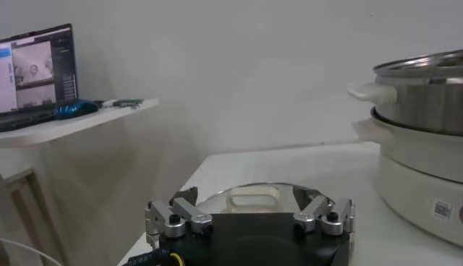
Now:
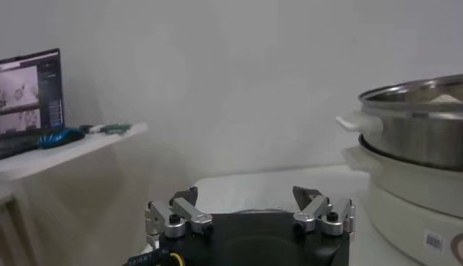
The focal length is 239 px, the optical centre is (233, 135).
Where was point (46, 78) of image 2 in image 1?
[60, 53]
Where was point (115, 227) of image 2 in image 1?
[127, 201]
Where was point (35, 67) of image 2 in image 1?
[48, 42]
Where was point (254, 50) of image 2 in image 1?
[266, 25]
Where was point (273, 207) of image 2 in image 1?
[282, 181]
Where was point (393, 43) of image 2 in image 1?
[413, 16]
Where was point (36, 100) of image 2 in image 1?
[51, 76]
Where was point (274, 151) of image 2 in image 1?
[284, 129]
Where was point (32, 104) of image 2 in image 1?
[47, 79]
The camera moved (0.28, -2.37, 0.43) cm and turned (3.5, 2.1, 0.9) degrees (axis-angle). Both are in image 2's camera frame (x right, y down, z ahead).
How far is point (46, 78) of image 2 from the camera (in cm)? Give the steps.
Match in image 1: (60, 53)
Lens distortion: small
With the camera's turn undone = (60, 53) rotated by (-3.5, -2.1, -0.9) degrees = (49, 70)
Parallax in y = 70 - 78 = -8 px, too small to triangulate
Depth ~ 67.8 cm
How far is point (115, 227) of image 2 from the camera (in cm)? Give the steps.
Match in image 1: (127, 201)
Lens distortion: small
With the camera's turn undone = (127, 201) rotated by (-3.5, -2.1, -0.9) degrees = (115, 220)
Parallax in y = 220 - 227 = -7 px, too small to triangulate
Depth ~ 87.4 cm
